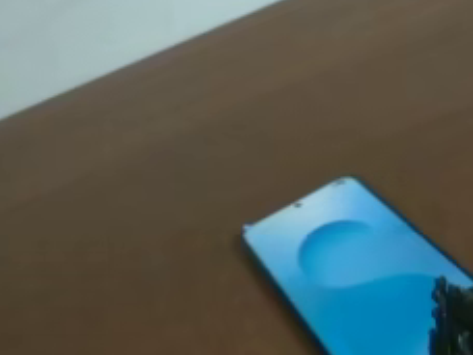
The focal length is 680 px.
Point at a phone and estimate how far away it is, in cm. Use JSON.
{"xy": [355, 266], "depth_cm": 33.2}
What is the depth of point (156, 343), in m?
0.345
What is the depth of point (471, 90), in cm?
43.5
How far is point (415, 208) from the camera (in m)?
0.363
